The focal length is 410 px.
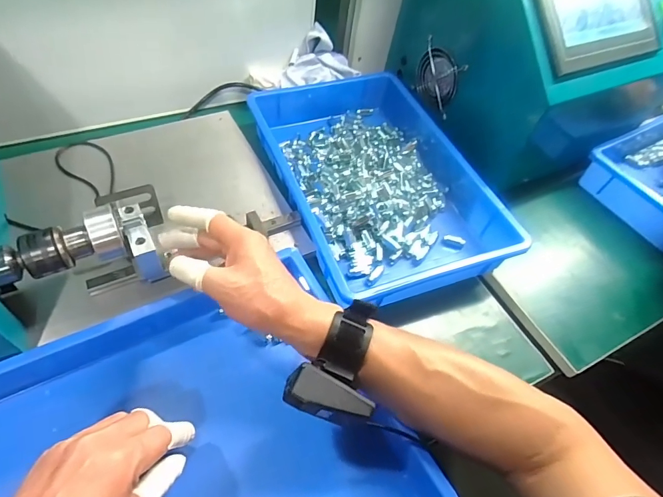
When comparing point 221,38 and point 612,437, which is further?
point 612,437

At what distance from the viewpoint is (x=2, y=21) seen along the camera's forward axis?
1.485 feet

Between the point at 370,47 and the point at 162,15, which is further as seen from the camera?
the point at 370,47

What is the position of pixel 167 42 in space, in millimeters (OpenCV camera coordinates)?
(-228, -285, 561)

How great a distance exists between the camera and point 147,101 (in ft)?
1.951

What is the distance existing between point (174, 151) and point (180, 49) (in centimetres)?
14.9

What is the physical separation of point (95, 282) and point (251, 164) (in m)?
0.245

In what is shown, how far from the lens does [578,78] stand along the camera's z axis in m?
0.495

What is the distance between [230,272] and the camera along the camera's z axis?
335 mm

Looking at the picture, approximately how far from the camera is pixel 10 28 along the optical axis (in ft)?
1.511

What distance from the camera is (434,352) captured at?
0.347m

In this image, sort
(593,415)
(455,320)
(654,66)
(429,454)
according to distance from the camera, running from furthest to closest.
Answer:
(593,415), (654,66), (455,320), (429,454)

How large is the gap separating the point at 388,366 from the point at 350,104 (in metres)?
0.471

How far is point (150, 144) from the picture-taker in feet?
1.830

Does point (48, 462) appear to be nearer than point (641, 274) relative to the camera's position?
Yes

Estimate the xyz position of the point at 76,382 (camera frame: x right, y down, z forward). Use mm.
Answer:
(-250, 131, 392)

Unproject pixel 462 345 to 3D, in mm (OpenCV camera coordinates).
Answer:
(147, 110, 473)

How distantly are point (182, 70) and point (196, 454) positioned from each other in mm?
510

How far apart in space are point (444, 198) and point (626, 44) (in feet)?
0.924

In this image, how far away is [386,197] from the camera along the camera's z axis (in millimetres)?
539

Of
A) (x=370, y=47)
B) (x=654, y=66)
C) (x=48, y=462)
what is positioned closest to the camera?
(x=48, y=462)

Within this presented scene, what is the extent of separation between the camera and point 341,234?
51.3cm
